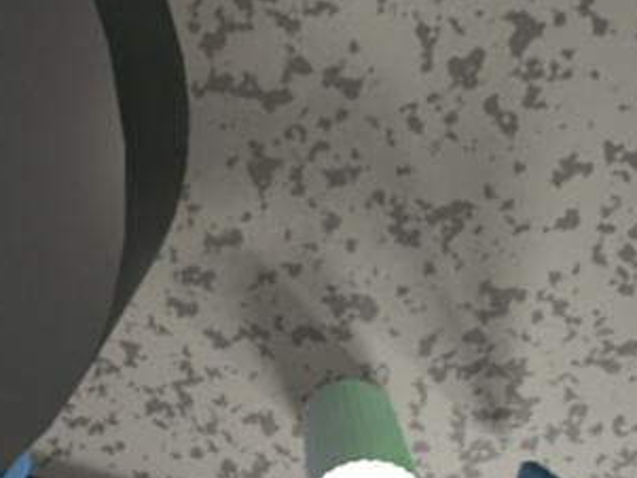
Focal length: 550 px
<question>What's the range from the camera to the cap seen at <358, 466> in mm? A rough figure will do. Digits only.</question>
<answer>93</answer>
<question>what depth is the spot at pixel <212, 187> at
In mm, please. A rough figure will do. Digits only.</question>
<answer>104</answer>
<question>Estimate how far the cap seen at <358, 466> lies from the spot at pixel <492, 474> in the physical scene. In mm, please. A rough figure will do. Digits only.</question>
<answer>51</answer>
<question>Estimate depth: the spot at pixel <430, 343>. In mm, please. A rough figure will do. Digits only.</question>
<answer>118</answer>
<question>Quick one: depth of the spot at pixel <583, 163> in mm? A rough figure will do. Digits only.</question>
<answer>110</answer>
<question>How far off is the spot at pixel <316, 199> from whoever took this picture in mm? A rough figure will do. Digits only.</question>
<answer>107</answer>
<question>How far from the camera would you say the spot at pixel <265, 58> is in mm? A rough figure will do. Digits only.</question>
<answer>99</answer>
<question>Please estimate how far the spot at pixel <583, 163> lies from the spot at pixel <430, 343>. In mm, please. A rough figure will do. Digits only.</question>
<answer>43</answer>
